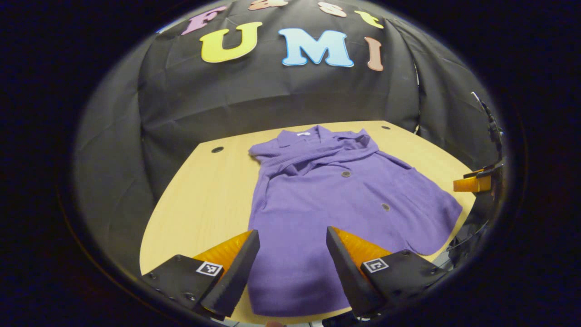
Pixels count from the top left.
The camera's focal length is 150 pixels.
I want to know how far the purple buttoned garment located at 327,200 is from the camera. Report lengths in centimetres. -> 29.1 centimetres
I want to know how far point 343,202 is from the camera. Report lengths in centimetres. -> 27.8 centimetres
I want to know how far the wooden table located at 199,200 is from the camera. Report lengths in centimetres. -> 32.1 centimetres
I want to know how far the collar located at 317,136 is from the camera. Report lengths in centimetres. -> 64.0 centimetres
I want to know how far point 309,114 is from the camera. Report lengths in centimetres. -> 76.2 centimetres
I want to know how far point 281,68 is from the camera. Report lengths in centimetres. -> 59.3 centimetres
